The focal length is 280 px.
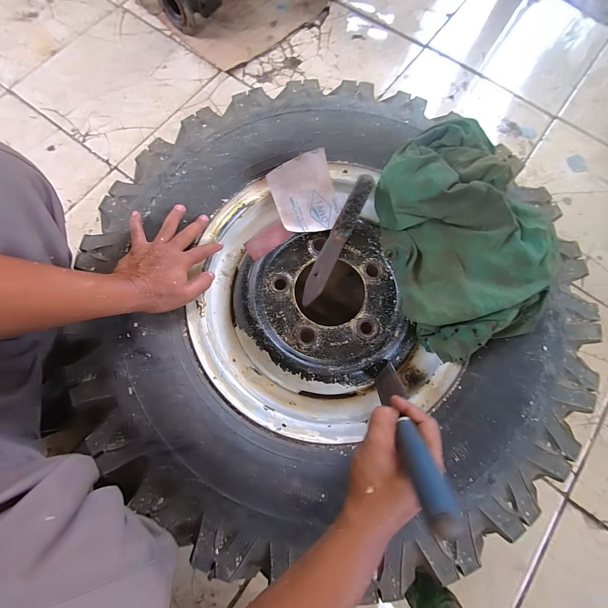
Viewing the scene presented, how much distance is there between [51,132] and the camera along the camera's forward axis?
70.9 centimetres

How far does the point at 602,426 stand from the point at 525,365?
39.0 centimetres

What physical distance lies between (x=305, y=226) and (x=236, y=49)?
2.324ft

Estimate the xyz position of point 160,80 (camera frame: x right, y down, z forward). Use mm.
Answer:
(-392, -611, 757)

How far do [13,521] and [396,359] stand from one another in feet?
1.338

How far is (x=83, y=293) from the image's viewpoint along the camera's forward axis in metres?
0.289

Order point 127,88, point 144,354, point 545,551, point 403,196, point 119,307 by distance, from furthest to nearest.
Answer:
point 127,88 > point 545,551 > point 403,196 > point 144,354 > point 119,307

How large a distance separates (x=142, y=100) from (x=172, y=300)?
68.8 centimetres

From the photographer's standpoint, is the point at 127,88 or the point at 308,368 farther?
the point at 127,88

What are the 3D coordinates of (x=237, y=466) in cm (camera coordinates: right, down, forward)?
(-8.2, 20.1, 34.2)

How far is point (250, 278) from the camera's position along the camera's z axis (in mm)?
438

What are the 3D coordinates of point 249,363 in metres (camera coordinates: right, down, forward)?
(-0.088, 0.096, 0.450)

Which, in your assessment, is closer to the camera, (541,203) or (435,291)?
(435,291)

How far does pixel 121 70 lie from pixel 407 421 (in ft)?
3.531

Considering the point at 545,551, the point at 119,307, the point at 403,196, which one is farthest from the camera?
the point at 545,551

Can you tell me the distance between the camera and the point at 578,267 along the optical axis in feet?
1.408

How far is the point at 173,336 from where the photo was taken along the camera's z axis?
15.56 inches

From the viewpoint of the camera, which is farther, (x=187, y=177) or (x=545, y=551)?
(x=545, y=551)

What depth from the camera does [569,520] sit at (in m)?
0.520

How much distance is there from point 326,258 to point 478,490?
36.1 centimetres

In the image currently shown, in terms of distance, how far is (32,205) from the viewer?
27.7cm

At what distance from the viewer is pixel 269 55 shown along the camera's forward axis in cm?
77.8

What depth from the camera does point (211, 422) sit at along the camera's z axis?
364 millimetres
